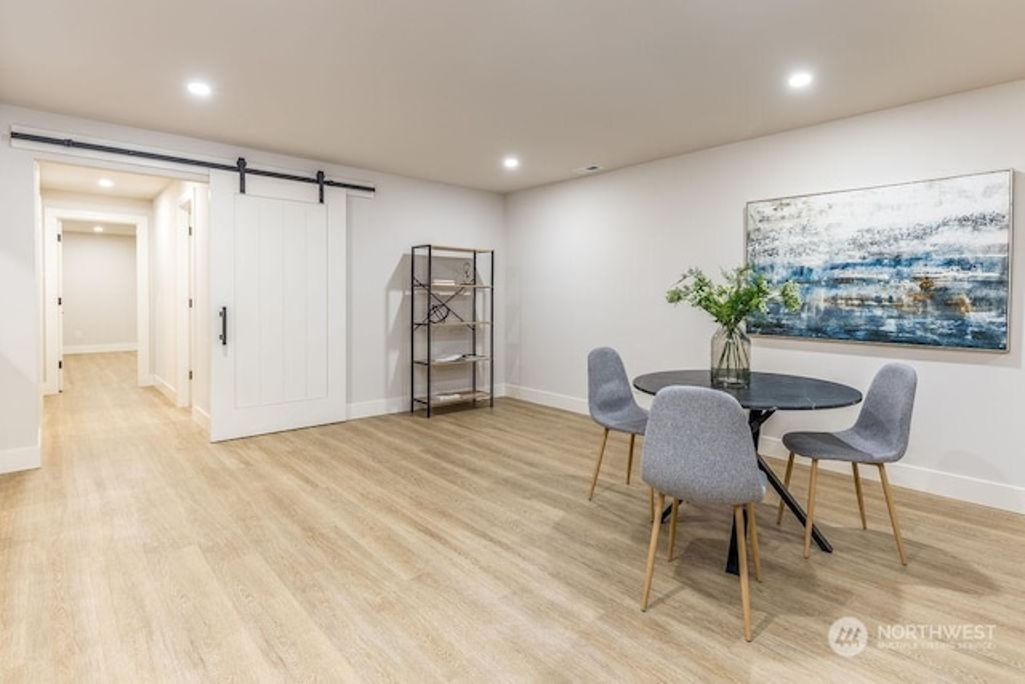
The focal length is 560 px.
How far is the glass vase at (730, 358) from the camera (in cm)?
290.6
